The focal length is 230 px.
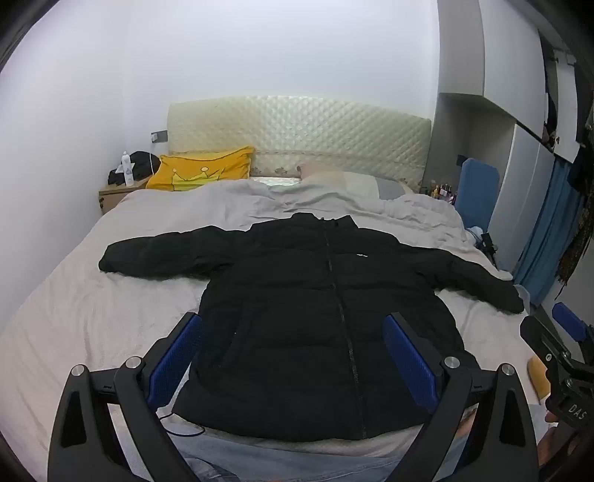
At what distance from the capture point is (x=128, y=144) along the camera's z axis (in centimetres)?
133.4

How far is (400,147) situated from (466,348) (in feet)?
4.211

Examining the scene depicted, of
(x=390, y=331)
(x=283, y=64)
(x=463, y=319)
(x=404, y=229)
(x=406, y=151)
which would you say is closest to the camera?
(x=390, y=331)

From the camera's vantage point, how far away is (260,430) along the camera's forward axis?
249 millimetres

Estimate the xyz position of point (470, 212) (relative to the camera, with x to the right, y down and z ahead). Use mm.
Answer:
(1044, -215, 1042)

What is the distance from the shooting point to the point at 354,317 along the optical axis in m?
0.438

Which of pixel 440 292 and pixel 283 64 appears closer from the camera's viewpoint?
pixel 440 292

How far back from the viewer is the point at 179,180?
111.1 cm

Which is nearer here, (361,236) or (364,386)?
(364,386)

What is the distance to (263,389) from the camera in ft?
0.994

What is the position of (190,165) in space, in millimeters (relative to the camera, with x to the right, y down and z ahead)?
(-609, -497, 1202)

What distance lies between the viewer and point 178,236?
60.7 cm

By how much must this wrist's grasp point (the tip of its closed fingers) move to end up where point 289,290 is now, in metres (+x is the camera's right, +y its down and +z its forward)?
(-0.008, 0.058, 0.375)

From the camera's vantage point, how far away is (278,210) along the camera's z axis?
90.3 centimetres

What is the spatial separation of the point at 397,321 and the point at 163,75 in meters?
1.855

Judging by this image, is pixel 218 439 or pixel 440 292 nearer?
pixel 218 439

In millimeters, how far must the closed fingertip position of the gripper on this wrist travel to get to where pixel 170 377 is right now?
78

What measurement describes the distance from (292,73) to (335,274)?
1281 millimetres

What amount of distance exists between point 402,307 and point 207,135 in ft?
4.624

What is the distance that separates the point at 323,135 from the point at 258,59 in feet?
2.233

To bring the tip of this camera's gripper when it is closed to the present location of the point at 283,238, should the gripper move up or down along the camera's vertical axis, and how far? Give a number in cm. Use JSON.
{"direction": "up", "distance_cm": 6.4}

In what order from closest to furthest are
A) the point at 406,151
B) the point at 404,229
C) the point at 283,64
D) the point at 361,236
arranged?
the point at 361,236
the point at 404,229
the point at 283,64
the point at 406,151

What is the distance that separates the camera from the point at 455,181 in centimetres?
138.5

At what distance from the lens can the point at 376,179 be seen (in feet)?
3.800

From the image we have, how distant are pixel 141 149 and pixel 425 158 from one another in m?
2.098

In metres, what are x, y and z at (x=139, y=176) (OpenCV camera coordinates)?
(-1.043, -0.494, 1.242)

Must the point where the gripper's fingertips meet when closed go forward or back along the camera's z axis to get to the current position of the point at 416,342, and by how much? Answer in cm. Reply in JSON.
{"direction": "back", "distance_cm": 4.8}
